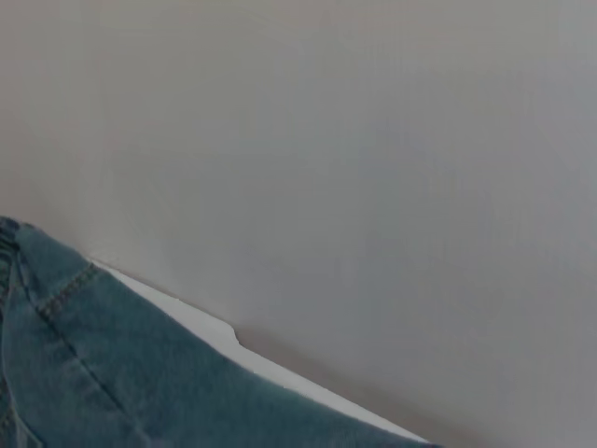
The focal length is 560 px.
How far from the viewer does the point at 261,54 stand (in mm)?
527

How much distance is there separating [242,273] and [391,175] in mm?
251

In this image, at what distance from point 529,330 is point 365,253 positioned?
0.153 m

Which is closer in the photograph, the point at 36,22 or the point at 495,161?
the point at 495,161

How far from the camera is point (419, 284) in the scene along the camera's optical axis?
19.31 inches

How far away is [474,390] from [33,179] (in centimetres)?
79.1

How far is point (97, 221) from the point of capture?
850mm

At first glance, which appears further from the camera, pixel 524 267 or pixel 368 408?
pixel 368 408

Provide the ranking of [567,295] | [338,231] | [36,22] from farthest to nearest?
[36,22], [338,231], [567,295]

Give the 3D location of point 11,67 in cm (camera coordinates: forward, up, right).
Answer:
(87.0, 24.1, -44.8)

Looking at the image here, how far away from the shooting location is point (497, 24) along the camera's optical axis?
1.253 ft

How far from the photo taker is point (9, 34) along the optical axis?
2.754ft

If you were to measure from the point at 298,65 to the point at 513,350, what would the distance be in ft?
0.982

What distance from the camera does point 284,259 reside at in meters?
0.599

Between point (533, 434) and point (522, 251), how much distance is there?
16.0cm

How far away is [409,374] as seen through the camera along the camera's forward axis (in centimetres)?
53.3

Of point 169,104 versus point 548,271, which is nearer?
point 548,271

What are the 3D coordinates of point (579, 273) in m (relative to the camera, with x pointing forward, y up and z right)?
(0.398, -0.034, 0.192)

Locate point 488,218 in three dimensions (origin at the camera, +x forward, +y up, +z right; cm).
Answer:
(42.9, 0.5, 13.9)

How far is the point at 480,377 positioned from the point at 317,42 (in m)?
0.315

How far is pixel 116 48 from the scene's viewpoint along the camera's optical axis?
26.63 inches

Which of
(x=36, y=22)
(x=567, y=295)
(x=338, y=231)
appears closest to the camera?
(x=567, y=295)

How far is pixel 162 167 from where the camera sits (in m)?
0.694
